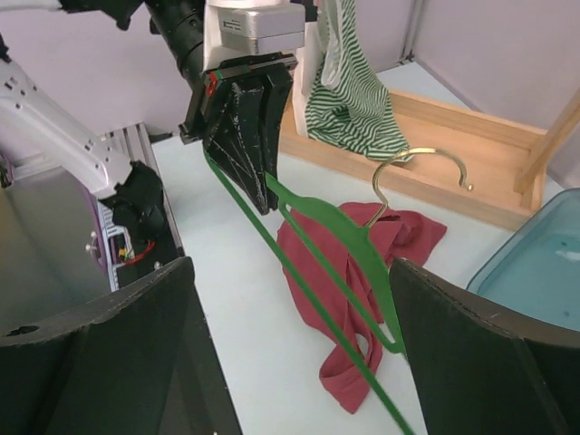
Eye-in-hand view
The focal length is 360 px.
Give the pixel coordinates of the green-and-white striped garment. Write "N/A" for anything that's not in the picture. <349, 100>
